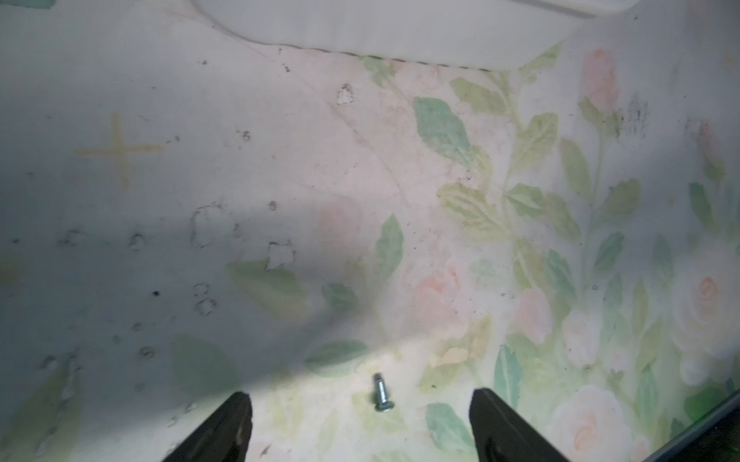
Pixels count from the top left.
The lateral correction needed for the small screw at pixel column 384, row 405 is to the right.
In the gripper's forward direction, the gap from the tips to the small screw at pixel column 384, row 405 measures 3.3 centimetres.
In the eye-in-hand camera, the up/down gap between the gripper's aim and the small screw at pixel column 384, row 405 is 5.9 centimetres down.
